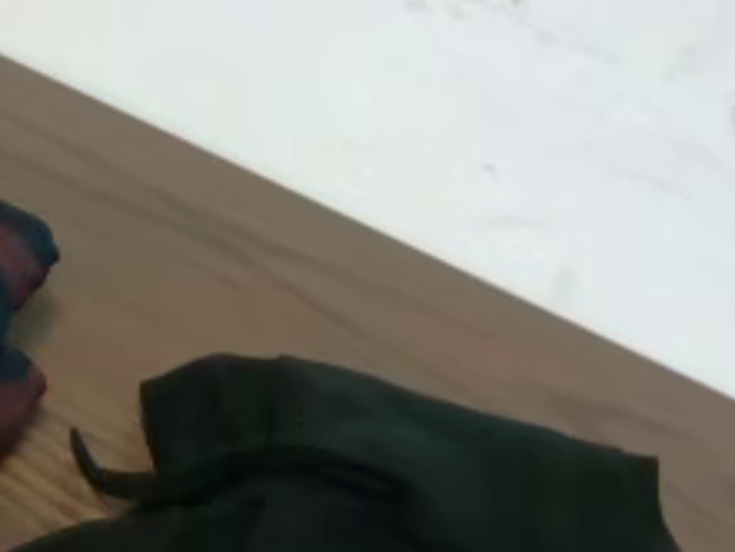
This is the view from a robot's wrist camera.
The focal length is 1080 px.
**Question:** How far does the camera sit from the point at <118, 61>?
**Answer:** about 26.2 in

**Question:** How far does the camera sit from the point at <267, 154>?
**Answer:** about 26.0 in

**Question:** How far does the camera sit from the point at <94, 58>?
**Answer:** about 26.4 in

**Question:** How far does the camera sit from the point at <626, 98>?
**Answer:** about 23.7 in

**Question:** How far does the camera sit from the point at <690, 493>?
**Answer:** about 20.2 in

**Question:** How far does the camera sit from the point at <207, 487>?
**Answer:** about 12.8 in

